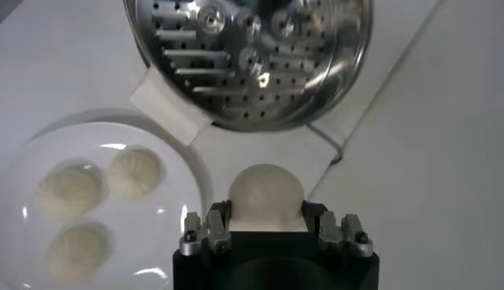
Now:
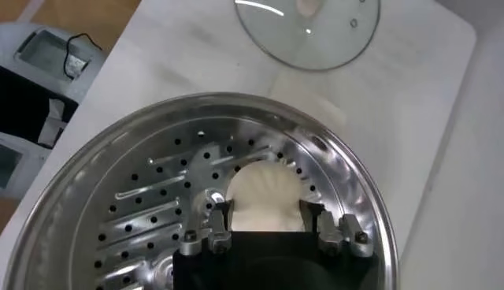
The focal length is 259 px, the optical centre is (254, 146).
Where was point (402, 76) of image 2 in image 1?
[390, 19]
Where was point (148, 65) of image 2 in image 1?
out of view
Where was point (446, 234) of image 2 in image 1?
[379, 143]
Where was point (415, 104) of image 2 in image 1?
[391, 44]
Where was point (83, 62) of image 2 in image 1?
out of view
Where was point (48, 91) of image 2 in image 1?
out of view
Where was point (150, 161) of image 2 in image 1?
out of view
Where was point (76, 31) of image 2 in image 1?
out of view
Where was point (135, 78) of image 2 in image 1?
out of view
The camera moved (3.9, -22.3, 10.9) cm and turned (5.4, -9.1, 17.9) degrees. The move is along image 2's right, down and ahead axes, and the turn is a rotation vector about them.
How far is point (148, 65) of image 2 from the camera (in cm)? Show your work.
In image 1: out of view, so can't triangulate
Depth by eye ~ 42.0 cm
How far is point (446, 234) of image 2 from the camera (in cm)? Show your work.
In image 1: (379, 143)
Lens distortion: small
Corrected for the turn = (379, 143) rotated by (-5.4, 9.1, -17.9) degrees = (429, 119)
Disparity in y = 119 - 234 = -115 px
Pixels from centre = 119 - 146 = -27 px
Depth = (focal length * move down - pixels from centre * move ahead) / disparity = (259 * (-22.3) - (-27) * 10.9) / (-115) = (-5775.7 - (-294.3)) / (-115) = -5481.4 / (-115) = 47.7 cm
